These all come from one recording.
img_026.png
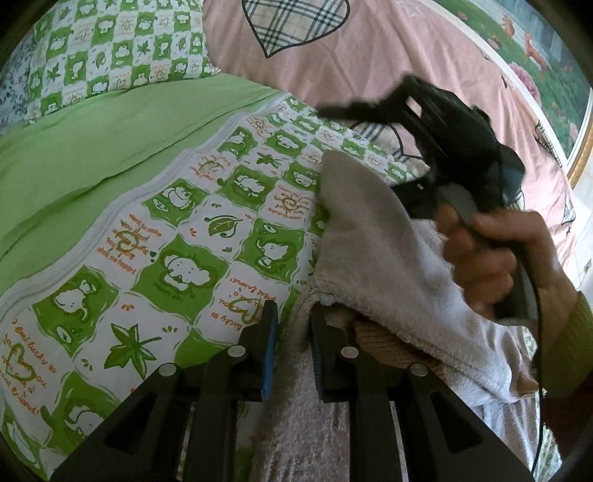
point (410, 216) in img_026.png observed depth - 21 cm
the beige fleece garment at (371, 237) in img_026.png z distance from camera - 16 cm
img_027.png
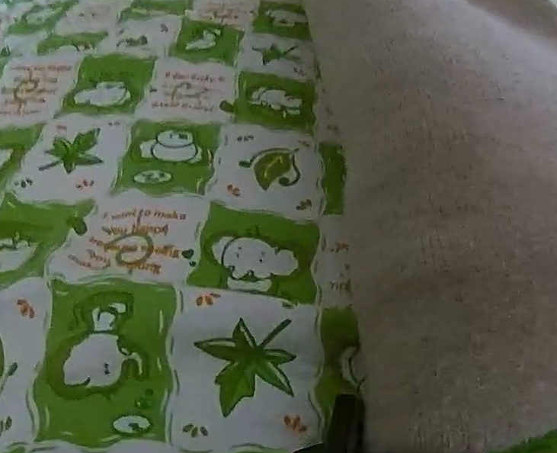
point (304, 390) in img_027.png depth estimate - 12 cm
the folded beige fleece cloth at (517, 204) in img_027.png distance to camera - 11 cm
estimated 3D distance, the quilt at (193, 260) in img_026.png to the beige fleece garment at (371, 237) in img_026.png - 12 cm
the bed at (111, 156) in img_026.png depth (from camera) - 14 cm
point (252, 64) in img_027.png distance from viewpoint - 24 cm
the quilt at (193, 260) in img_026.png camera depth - 13 cm
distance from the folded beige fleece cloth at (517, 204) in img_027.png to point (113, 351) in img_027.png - 11 cm
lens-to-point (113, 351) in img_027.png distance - 12 cm
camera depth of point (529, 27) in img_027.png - 23 cm
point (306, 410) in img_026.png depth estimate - 9 cm
